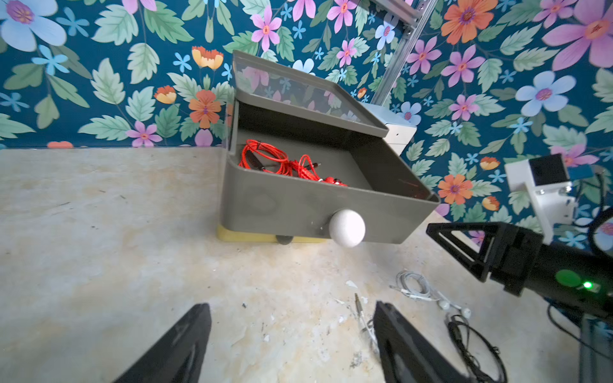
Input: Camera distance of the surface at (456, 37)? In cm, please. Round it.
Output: 62 cm
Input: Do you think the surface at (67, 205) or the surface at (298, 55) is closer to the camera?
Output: the surface at (67, 205)
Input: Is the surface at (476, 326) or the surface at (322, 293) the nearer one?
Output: the surface at (322, 293)
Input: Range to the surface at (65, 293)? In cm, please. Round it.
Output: 23 cm
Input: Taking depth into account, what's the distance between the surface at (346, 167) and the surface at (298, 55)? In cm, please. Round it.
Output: 38 cm
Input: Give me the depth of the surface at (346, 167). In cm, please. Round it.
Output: 31 cm
